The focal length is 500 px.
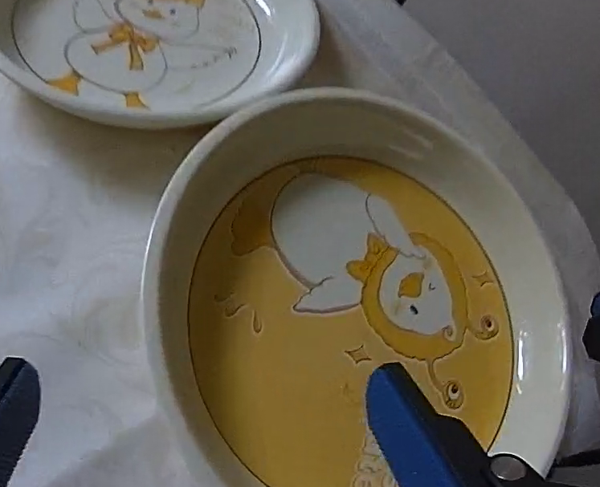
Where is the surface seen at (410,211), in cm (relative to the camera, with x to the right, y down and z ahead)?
(5.6, -1.6, 24.7)

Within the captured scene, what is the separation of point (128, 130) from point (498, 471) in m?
0.201

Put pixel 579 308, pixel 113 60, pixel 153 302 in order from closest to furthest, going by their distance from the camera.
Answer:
pixel 153 302 → pixel 113 60 → pixel 579 308

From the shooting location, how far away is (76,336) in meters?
0.170

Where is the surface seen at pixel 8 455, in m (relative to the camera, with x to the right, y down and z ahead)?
(-0.056, 0.044, 0.080)

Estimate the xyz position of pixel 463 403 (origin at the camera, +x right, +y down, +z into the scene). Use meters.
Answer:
(0.079, 0.074, 0.216)

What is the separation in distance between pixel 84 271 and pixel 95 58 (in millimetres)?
114

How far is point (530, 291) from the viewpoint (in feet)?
0.783

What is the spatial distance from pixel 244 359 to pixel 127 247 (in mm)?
66

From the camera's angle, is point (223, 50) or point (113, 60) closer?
point (113, 60)

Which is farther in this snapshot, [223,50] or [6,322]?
[223,50]

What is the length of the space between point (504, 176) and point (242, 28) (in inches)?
6.56

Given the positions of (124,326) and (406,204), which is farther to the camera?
(406,204)

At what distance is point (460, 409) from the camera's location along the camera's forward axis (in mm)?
214

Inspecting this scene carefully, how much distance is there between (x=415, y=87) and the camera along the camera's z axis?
0.249 metres

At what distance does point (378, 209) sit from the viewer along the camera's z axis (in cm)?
24.0

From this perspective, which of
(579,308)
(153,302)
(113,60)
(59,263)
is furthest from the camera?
(579,308)

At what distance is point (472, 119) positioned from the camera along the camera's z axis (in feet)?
0.797

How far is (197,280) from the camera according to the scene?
184 millimetres

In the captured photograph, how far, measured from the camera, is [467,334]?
0.232m

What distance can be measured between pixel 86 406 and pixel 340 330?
0.349 feet

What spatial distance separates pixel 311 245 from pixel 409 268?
0.052m

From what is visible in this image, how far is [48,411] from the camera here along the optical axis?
0.509 feet
